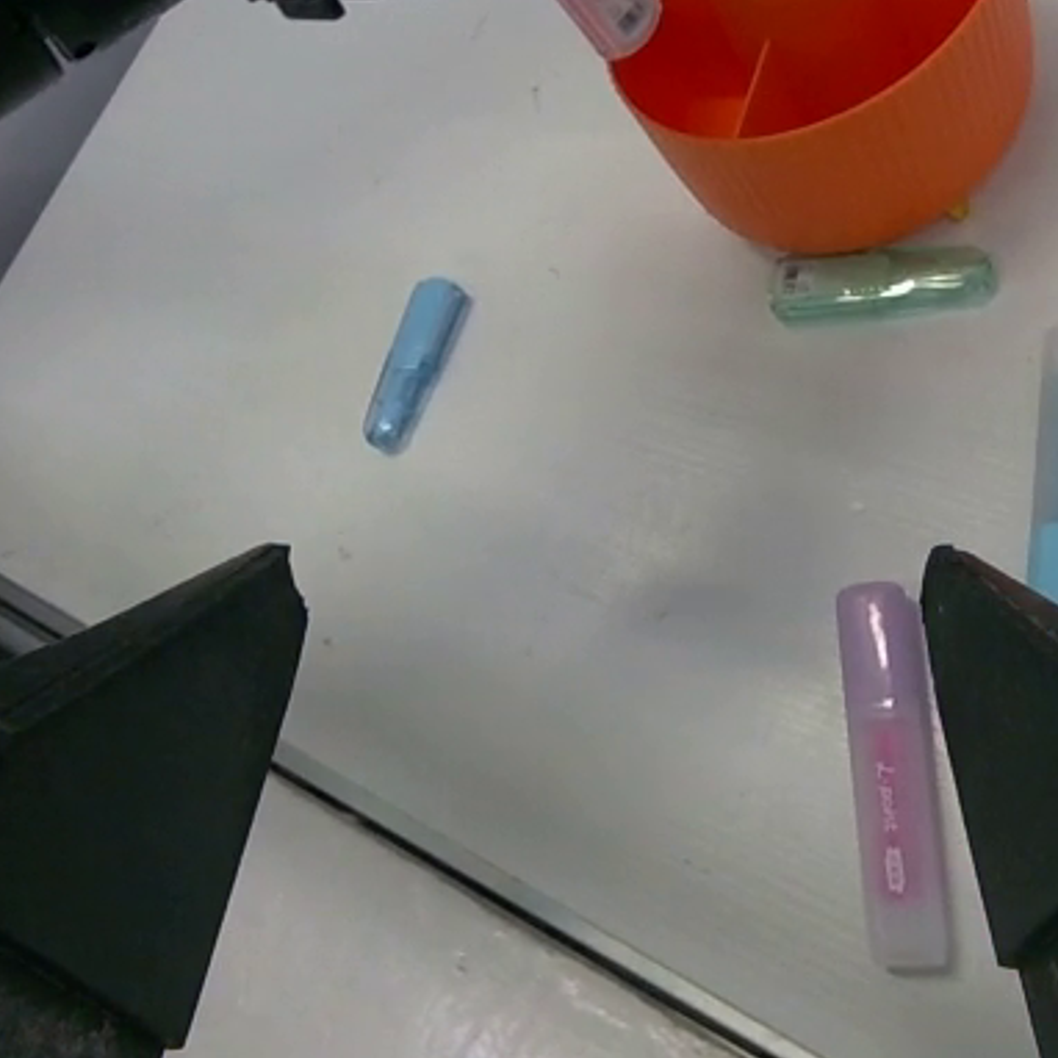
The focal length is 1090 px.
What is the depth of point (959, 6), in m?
0.362
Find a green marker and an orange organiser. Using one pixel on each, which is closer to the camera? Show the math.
Green marker: at (882, 281), depth ≈ 41.3 cm
Orange organiser: at (848, 128), depth ≈ 34.9 cm
Compare the depths: 34.9 < 41.3
Closer to the camera: orange organiser
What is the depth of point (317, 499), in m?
0.509
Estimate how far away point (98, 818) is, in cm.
9.6
